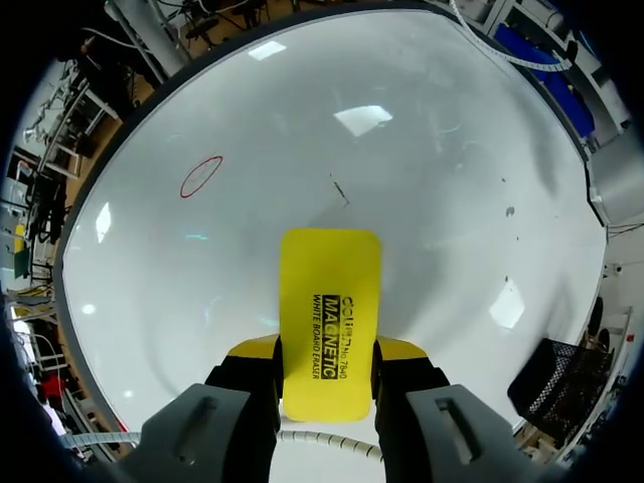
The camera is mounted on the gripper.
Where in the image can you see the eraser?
(330,317)
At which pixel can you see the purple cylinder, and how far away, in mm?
purple cylinder not visible
